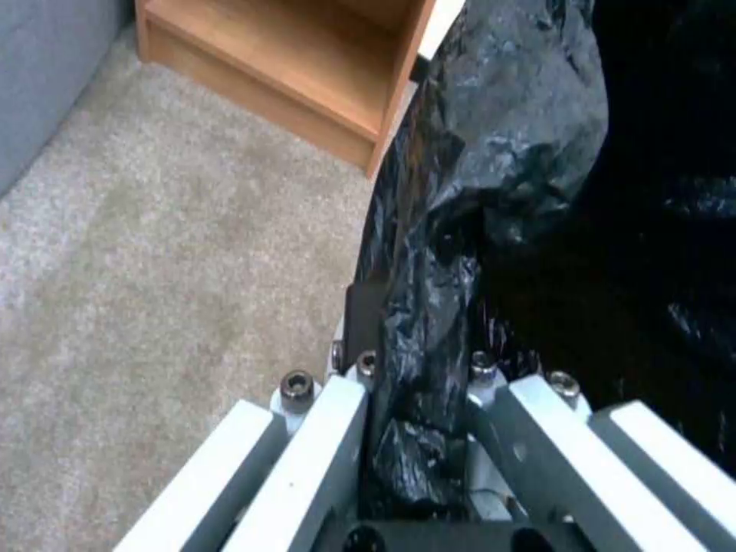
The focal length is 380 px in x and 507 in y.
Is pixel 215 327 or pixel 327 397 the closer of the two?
pixel 327 397

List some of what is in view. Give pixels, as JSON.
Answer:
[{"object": "bag", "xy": [528, 153]}]

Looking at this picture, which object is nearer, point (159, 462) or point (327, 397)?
point (327, 397)

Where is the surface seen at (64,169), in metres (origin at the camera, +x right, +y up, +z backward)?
(-0.366, 0.096, -0.447)

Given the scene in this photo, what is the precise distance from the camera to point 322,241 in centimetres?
54.5

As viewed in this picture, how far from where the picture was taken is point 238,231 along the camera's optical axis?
1.634 ft

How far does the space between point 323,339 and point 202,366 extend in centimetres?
14.0

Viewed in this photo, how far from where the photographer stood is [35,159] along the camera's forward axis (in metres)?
0.438

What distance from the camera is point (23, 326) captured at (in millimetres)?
355

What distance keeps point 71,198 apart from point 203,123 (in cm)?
19.6

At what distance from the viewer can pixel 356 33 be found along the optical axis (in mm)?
726

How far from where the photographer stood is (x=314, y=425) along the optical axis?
0.081 metres

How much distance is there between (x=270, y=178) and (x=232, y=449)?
52.1 cm

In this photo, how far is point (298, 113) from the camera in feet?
1.991

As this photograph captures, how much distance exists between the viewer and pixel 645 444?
0.074 m

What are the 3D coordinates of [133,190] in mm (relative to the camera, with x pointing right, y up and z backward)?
(-296, 80, -468)

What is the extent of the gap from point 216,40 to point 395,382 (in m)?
0.609

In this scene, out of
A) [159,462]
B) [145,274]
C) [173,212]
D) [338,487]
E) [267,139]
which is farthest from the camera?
[267,139]
